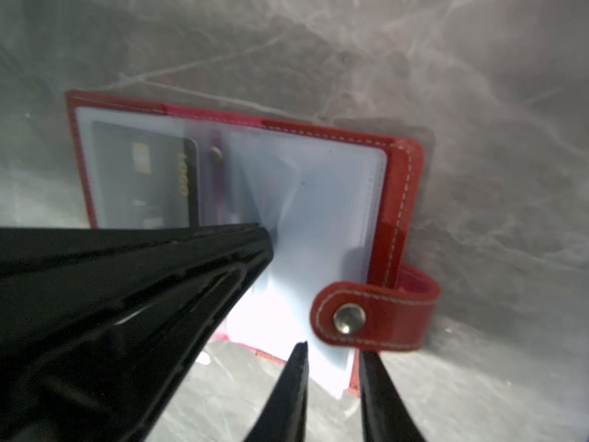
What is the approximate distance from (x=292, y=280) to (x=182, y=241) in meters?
0.04

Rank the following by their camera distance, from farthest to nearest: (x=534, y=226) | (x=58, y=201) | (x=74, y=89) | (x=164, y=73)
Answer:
(x=58, y=201) → (x=74, y=89) → (x=164, y=73) → (x=534, y=226)

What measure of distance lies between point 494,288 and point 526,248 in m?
0.02

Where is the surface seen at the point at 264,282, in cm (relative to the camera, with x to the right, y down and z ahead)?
(-1.2, 2.5, 11.3)

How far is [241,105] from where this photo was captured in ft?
0.32

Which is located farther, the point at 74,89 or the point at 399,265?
the point at 74,89

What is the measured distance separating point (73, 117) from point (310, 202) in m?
0.13

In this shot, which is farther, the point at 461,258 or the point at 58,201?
the point at 58,201

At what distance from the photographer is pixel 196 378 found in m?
0.16

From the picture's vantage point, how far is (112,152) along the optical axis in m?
0.12

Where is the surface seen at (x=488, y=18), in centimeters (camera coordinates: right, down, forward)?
(5.2, -5.1, 5.8)

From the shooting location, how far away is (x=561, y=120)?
5.7 centimetres

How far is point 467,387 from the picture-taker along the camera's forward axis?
9.1cm

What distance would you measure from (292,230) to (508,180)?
7.4 cm

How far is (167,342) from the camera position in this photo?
87 millimetres

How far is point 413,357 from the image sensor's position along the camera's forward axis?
9.7 centimetres

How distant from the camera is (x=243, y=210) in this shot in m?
0.11

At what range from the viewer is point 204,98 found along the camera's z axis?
0.337ft

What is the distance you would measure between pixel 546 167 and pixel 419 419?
108 millimetres

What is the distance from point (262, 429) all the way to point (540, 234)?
0.302 feet

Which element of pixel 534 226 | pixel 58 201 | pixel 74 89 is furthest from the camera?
pixel 58 201

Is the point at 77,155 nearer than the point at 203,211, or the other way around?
the point at 203,211

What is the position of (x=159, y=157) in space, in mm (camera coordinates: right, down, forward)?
(-56, -26, 115)
